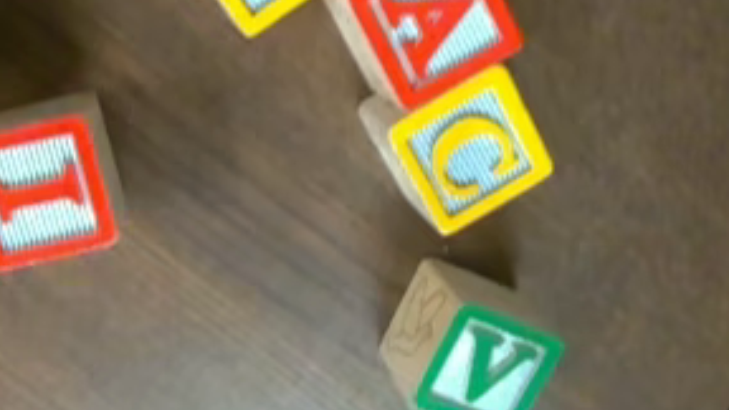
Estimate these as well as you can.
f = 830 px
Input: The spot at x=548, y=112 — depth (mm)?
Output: 223 millimeters, roughly.
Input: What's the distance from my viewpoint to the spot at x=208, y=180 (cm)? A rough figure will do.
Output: Maybe 21 centimeters.
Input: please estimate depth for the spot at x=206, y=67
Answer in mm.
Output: 199 millimeters from the camera.
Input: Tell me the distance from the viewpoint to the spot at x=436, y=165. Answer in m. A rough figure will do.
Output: It's about 0.19 meters away.
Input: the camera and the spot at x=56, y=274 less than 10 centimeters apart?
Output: no
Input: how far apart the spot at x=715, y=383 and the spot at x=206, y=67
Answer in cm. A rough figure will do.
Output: Straight line: 18 centimeters.
